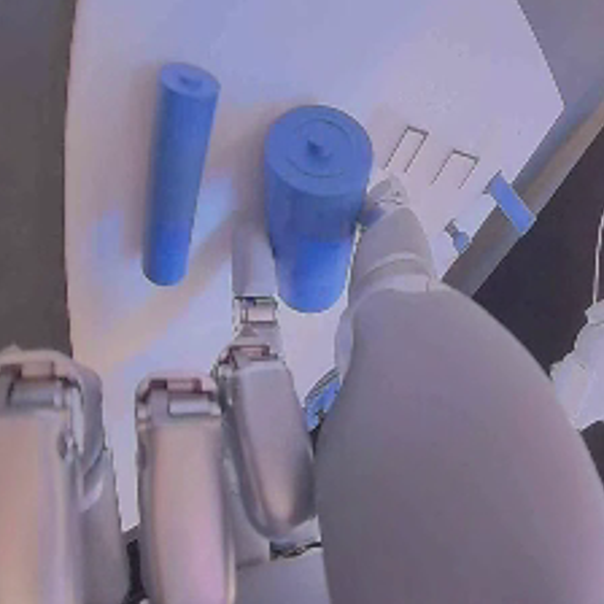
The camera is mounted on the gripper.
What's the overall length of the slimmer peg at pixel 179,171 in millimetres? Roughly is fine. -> About 49 millimeters, I think.
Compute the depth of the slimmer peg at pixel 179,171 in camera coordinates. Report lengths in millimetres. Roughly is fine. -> Looks like 77 millimeters.
